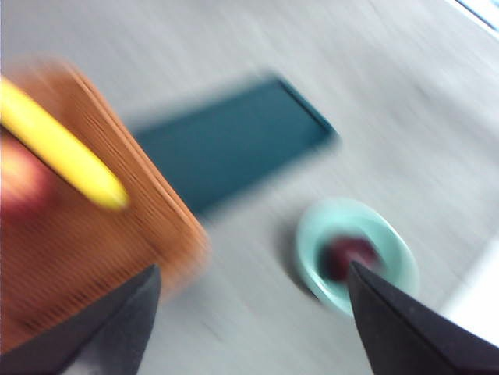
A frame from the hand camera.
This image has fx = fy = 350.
Along where the gripper points, the separation between its tips and the bowl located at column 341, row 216 is 0.281 m.
The lateral shift required before the jaws line up with the bowl is 0.103 m to the right.
